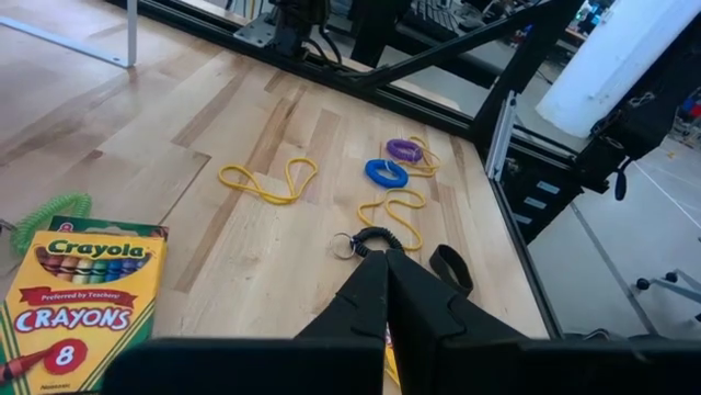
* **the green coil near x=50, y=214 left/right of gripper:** Left
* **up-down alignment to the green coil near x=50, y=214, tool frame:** 4 cm down
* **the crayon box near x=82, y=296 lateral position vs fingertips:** 17 cm left
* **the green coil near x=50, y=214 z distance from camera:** 25 cm
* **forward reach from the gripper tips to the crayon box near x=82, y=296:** 8 cm
